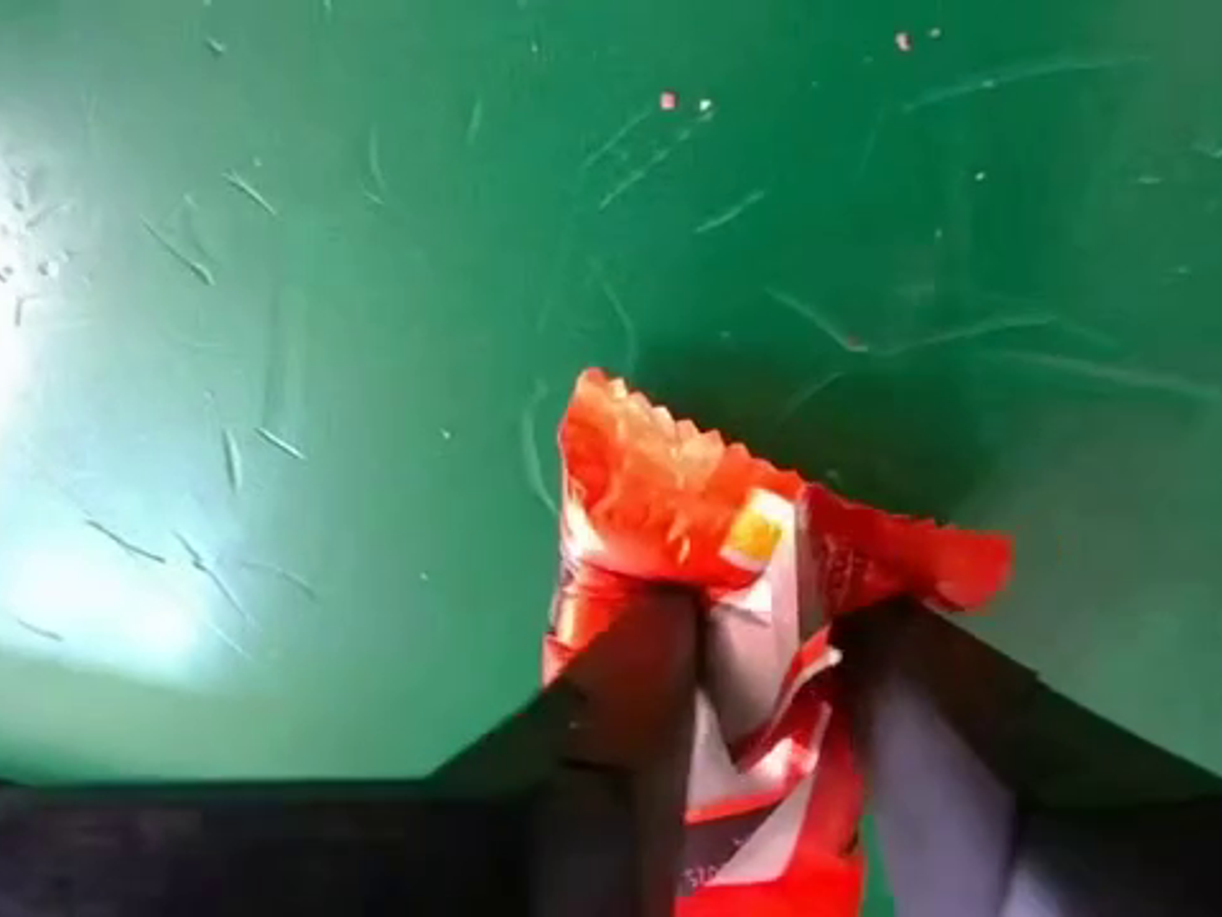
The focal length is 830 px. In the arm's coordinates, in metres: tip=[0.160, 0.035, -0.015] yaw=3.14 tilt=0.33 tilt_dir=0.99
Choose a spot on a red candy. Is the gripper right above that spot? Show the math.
Red candy: at (729, 574)
Where the gripper would land: (773, 610)
Offset right in the picture ≈ -0.004 m
Offset up in the picture ≈ 0.018 m
Picture right, in the arm's axes = (cos(yaw), sin(yaw)) = (cos(3.14), sin(3.14)) = (-1.000, 0.002)
Picture up, in the arm's axes = (-sin(yaw), cos(yaw)) = (-0.002, -1.000)
Move = offset right × picture right + offset up × picture up = -0.004 × (-1.000, 0.002) + 0.018 × (-0.002, -1.000) = (0.004, -0.018) m
New position = tip + move = (0.160, 0.035) + (0.004, -0.018) = (0.164, 0.017) m
Distance to move = √(0.004² + (-0.018)²) = 0.018 m
Lined up (within 0.02 m)? 0.018 < 0.02, so yes
